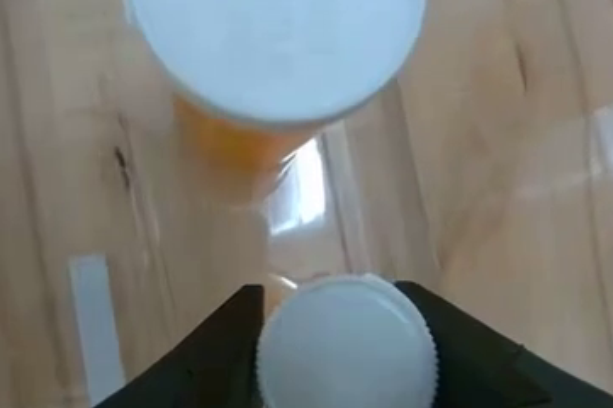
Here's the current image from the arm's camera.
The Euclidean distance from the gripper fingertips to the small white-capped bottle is 0.027 meters.
